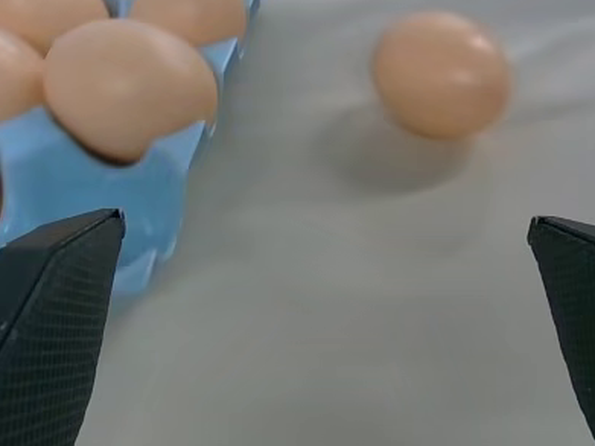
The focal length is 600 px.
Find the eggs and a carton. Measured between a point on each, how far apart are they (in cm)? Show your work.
Eggs: pixel (440, 75), depth ≈ 16.7 cm
Carton: pixel (81, 184), depth ≈ 14.7 cm
Gap in the image plane ≈ 9.8 cm
Depth gap = 16.7 - 14.7 = 2.0 cm
Distance = √(gap in the image plane² + depth gap²) = √(9.8² + 2.0²) = 10.0 cm
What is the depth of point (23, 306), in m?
0.065
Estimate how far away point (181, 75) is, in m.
0.149
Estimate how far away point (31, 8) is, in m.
0.177
